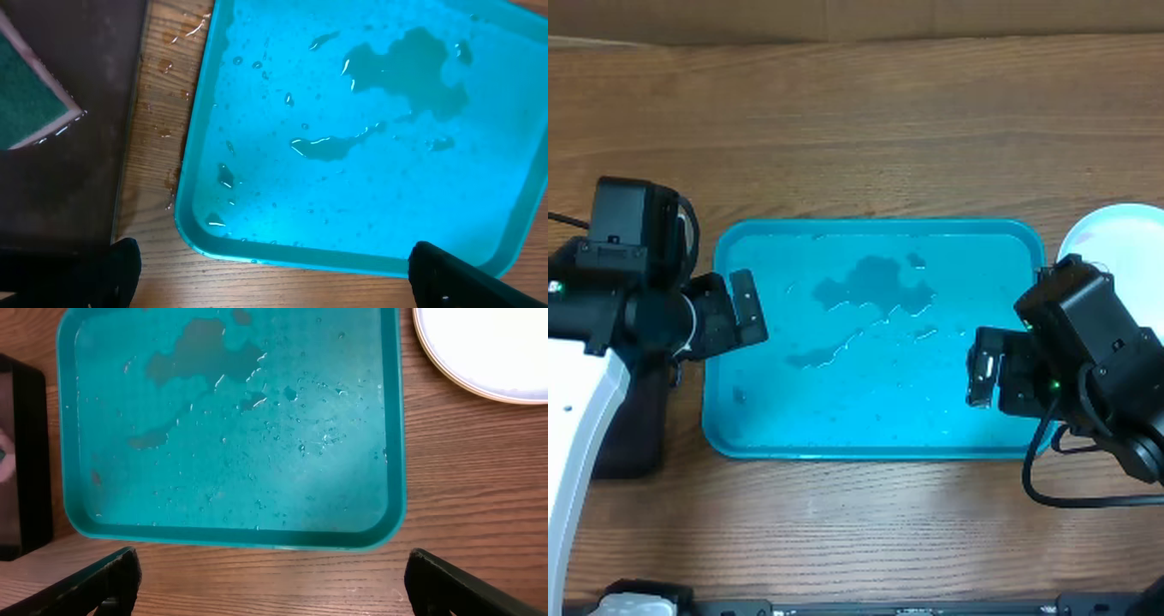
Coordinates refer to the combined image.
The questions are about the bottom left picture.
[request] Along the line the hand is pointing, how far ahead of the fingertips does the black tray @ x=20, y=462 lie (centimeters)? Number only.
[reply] 24.6
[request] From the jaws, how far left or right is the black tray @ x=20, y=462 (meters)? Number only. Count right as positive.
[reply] -0.324
